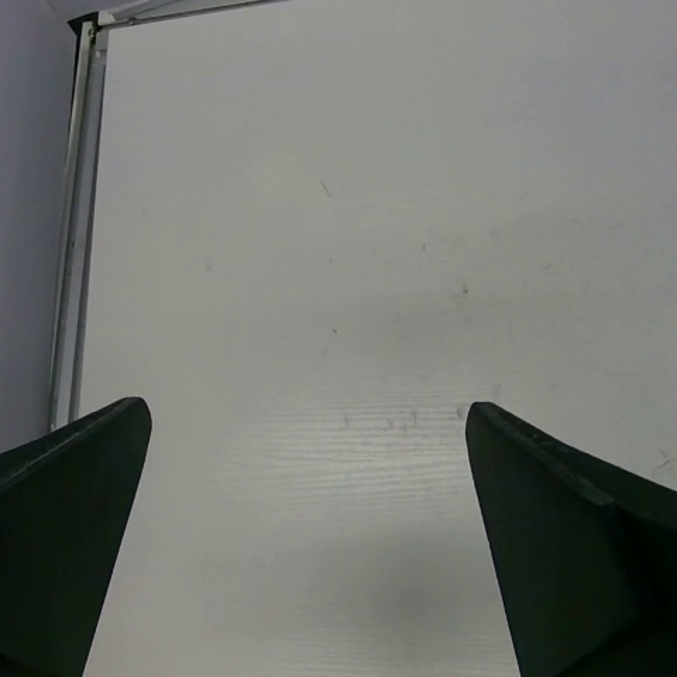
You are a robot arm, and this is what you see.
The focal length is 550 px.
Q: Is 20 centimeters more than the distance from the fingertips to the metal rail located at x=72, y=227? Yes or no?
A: No
